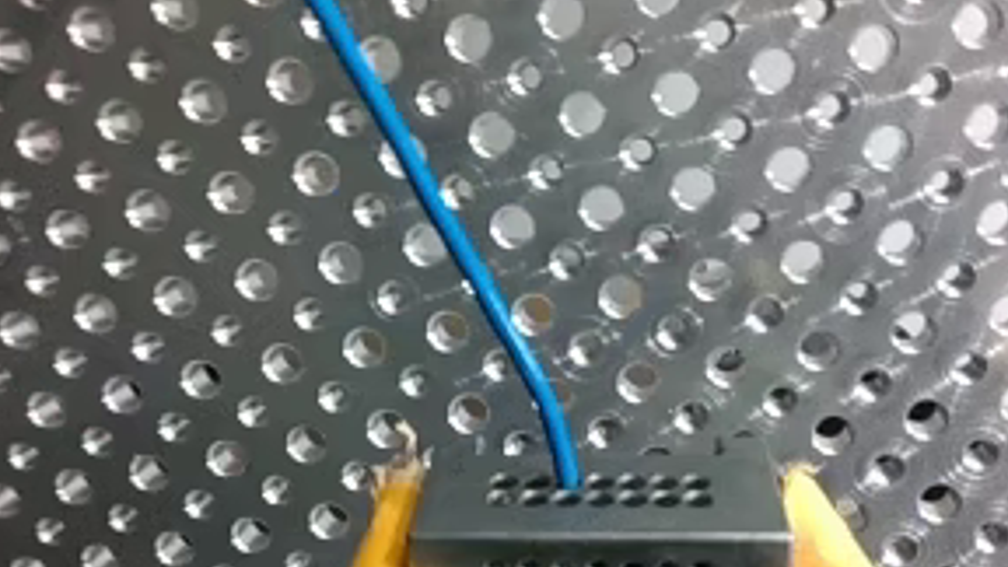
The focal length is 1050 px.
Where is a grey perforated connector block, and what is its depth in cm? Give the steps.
Location: (652, 544)
Edges: (414, 530), (785, 530)
Size in the image = 785 − 414 = 371 px
True size ≈ 4.0 cm
Distance from the camera = focal length × true size ÷ size in the image = 1050 × 4.0 ÷ 371 = 11.3 cm
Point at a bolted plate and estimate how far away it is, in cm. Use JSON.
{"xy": [880, 169], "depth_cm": 21.9}
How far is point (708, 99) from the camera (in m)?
0.219
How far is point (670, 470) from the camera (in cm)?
12.3
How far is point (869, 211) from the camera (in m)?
0.221
